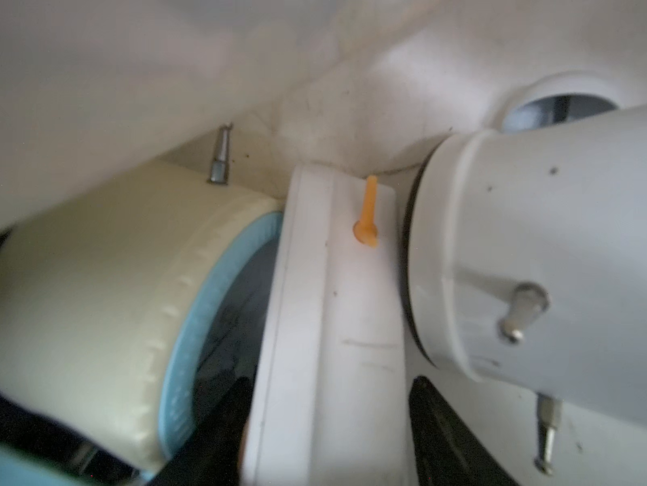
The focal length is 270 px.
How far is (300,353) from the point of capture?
0.223ft

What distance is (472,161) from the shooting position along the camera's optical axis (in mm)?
71

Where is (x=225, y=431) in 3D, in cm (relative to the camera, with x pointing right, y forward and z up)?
(-2.5, 7.1, -4.5)

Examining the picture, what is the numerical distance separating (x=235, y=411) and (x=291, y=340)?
2.9 cm

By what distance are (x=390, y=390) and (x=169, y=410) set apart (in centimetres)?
5.3

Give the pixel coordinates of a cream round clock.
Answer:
(94, 302)

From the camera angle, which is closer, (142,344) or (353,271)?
(142,344)

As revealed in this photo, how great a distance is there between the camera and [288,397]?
0.064 metres

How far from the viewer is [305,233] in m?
0.080

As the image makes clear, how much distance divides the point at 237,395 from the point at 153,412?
3.1 centimetres

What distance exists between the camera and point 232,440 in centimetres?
7.3

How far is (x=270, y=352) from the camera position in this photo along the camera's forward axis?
0.067 meters

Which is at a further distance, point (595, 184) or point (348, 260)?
point (348, 260)

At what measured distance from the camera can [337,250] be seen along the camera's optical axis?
82mm

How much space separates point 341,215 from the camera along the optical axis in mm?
86

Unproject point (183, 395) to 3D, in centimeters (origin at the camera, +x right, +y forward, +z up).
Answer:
(-3.1, 6.1, -3.1)

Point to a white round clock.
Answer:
(557, 260)

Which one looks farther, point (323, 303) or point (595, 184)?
point (323, 303)
